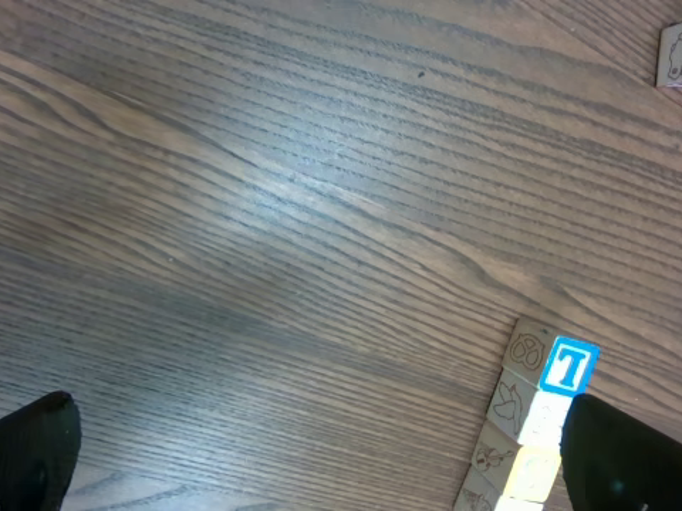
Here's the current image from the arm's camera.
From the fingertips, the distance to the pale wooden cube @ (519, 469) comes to 0.197 m.
